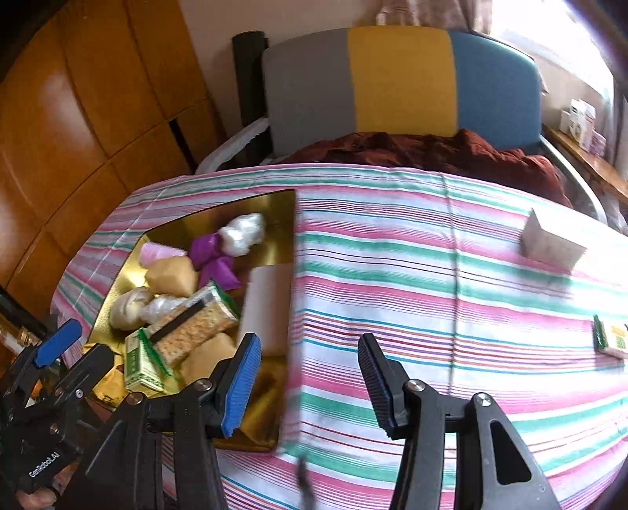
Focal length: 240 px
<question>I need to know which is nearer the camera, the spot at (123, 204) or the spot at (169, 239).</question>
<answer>the spot at (169, 239)</answer>
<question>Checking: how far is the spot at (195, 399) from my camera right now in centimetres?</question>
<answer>6.6 cm</answer>
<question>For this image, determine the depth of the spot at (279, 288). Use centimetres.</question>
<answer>23.2 cm</answer>
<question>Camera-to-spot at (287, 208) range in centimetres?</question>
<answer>30.6 cm</answer>
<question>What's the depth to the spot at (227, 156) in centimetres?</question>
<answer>71.5 cm</answer>
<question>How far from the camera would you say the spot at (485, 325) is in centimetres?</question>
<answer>18.3 cm</answer>
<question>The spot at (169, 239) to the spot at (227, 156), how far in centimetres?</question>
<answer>50.5 cm</answer>
